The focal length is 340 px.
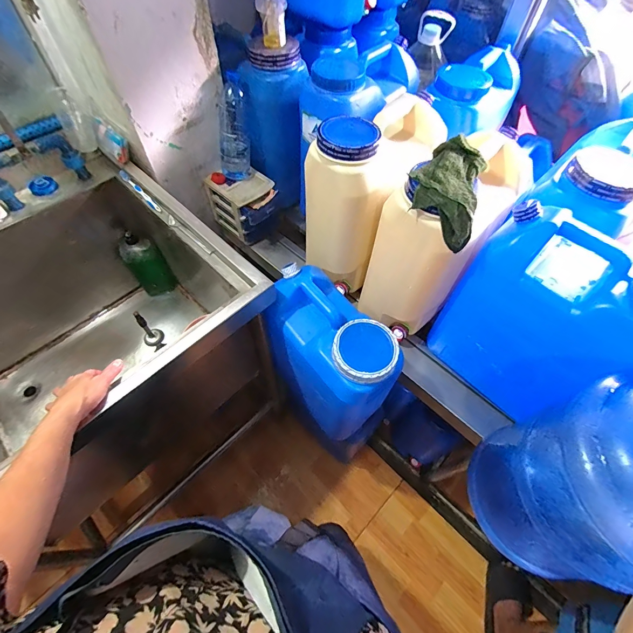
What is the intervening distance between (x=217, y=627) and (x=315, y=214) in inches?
28.03

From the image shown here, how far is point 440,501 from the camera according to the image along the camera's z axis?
1351 mm

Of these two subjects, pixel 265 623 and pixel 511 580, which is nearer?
pixel 265 623

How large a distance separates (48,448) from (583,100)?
144.0 centimetres

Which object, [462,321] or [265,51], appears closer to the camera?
[462,321]

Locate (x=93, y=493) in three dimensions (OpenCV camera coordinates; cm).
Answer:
(-53.4, 42.3, 81.6)

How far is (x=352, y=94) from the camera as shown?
0.797 meters

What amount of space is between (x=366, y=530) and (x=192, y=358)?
1.062 m

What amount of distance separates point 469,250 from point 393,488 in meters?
1.060

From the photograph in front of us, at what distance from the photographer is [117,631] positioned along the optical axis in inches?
8.56

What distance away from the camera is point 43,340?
1.096 meters

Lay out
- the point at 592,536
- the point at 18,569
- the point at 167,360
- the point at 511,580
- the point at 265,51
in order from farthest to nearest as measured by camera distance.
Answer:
the point at 511,580
the point at 265,51
the point at 167,360
the point at 592,536
the point at 18,569

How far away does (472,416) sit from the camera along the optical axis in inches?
31.86

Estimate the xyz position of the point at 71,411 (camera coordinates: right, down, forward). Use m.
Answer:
(-0.352, 0.136, 0.489)

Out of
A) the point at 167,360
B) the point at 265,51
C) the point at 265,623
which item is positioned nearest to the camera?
the point at 265,623

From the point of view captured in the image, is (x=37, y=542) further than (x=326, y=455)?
No

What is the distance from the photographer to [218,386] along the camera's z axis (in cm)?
93.5

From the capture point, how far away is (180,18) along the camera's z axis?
736 millimetres

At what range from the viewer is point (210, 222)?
1.171 metres

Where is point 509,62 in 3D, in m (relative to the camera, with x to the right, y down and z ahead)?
(0.508, -0.669, 0.897)

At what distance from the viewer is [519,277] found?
561mm

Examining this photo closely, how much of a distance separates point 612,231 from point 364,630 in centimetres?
74.9

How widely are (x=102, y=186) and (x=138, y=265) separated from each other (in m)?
0.238
